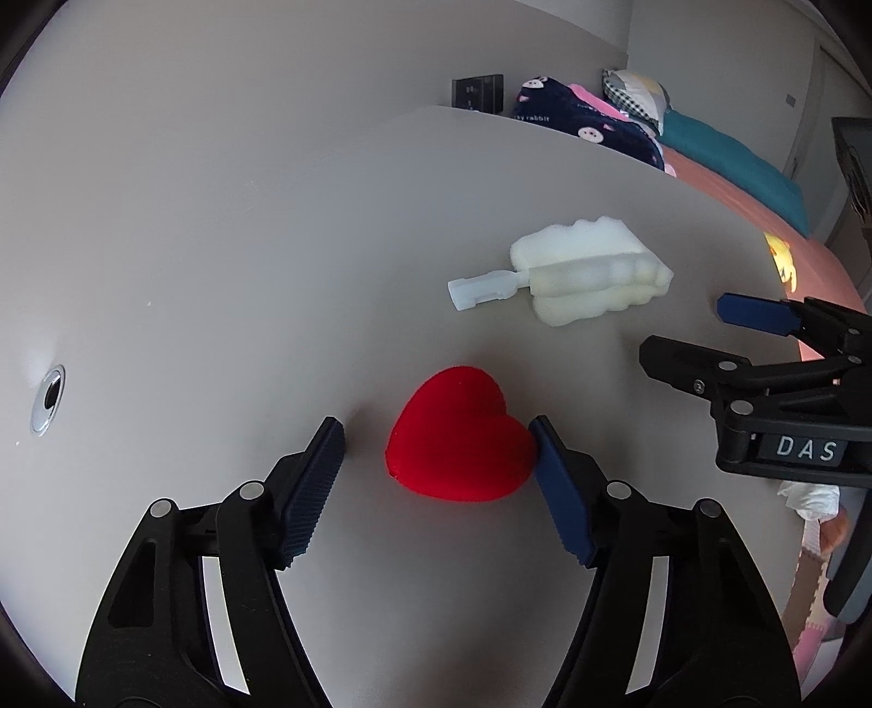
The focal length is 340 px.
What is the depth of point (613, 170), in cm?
27.8
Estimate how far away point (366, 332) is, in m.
0.15
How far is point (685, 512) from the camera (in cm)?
6.3
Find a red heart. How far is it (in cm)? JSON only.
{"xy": [460, 436], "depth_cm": 9.8}
